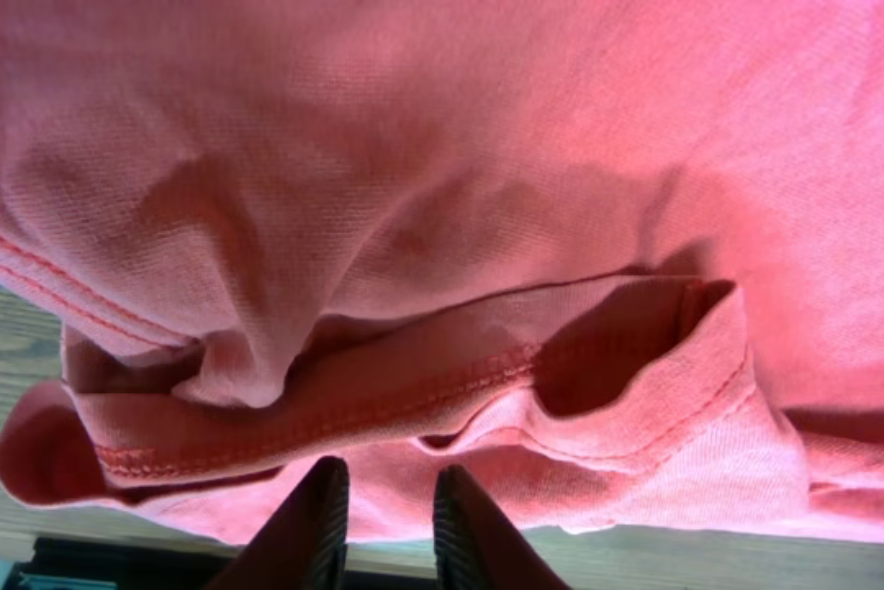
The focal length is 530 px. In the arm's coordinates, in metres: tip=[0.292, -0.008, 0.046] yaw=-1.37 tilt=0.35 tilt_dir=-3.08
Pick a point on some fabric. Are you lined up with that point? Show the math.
Fabric: pixel (496, 236)
Spot straight below the gripper: (394, 401)
Gap right in the picture ≈ 0.018 m
Gap up in the picture ≈ 0.028 m
Picture right, in the arm's axes = (cos(yaw), sin(yaw)) = (cos(-1.37), sin(-1.37)) = (0.199, -0.980)
Picture up, in the arm's axes = (-sin(yaw), cos(yaw)) = (0.980, 0.199)
Move = gap right · picture right + gap up · picture up = 0.018 · (0.199, -0.980) + 0.028 · (0.980, 0.199) = (0.031, -0.012) m
Target = tip + move = (0.292, -0.008) + (0.031, -0.012) = (0.323, -0.020) m
Distance to move = √(0.031² + (-0.012)²) = 0.033 m
Lined up (within 0.02 m)? 0.033 ≥ 0.02, so no
